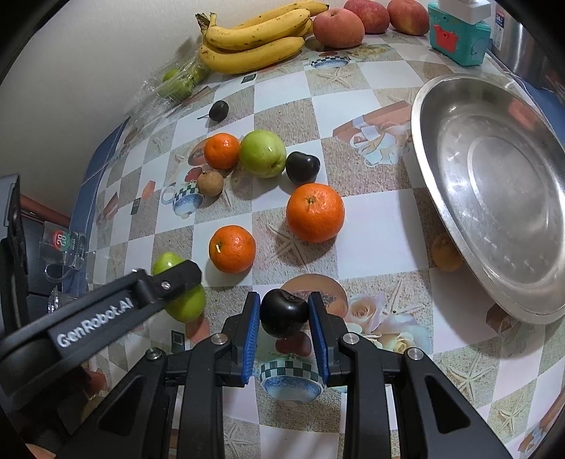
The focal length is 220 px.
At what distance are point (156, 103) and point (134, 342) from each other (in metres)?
0.39

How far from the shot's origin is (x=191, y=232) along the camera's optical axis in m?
0.20

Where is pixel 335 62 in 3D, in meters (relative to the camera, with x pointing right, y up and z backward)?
(0.067, 0.222, -0.191)

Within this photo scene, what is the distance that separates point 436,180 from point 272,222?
0.431ft

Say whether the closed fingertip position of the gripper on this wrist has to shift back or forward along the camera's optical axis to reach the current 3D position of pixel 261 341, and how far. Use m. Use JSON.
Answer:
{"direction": "forward", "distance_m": 0.019}

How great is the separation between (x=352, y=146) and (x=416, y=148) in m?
0.06

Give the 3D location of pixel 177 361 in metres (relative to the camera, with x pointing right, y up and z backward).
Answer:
(-0.038, -0.044, -0.064)

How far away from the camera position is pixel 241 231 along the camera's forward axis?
0.15 meters

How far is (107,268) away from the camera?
252 mm

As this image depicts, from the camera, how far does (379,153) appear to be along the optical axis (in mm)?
152

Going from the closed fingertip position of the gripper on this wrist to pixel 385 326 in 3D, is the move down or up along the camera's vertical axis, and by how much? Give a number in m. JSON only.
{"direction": "down", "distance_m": 0.019}

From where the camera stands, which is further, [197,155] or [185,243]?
[197,155]

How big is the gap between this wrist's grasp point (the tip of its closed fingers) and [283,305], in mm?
17

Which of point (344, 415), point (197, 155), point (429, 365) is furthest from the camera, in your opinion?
point (197, 155)

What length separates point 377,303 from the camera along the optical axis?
12.9cm

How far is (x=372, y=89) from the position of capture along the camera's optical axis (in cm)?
16.7

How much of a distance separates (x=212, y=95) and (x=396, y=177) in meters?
0.27

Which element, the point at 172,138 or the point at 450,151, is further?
the point at 172,138

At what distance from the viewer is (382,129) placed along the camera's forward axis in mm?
155

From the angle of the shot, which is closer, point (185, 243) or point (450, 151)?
point (450, 151)

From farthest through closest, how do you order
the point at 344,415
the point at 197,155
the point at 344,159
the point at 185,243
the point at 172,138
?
the point at 172,138
the point at 197,155
the point at 185,243
the point at 344,159
the point at 344,415

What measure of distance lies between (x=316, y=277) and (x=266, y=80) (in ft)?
0.80

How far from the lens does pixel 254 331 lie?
0.09 metres

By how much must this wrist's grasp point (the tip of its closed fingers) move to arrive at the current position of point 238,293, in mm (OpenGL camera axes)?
(-35, -4, -37)

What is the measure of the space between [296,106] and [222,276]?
18.1cm

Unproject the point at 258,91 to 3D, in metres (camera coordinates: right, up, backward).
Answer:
(-0.028, 0.184, -0.216)

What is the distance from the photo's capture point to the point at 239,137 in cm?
20.8
